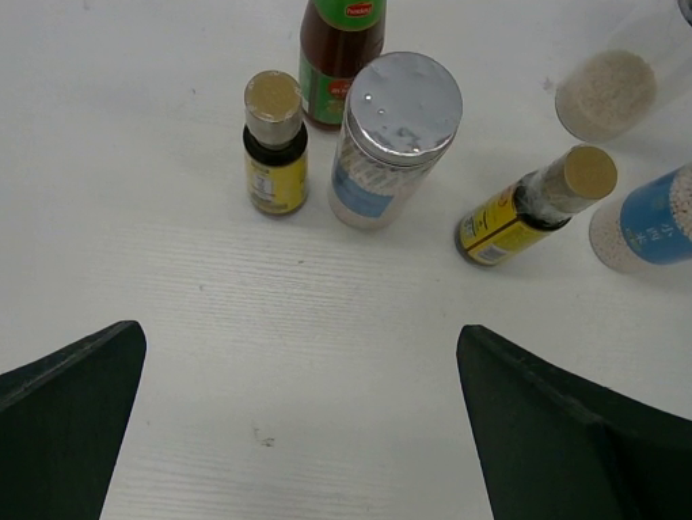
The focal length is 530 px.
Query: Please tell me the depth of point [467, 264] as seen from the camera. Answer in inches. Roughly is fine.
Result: around 16 in
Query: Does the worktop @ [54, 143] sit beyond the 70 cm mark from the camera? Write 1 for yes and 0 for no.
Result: 0
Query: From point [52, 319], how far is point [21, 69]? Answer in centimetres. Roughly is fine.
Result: around 19 cm
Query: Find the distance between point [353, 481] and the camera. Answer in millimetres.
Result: around 365 mm
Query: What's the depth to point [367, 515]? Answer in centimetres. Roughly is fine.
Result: around 36 cm
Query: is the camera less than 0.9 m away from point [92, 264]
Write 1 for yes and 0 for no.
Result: 1
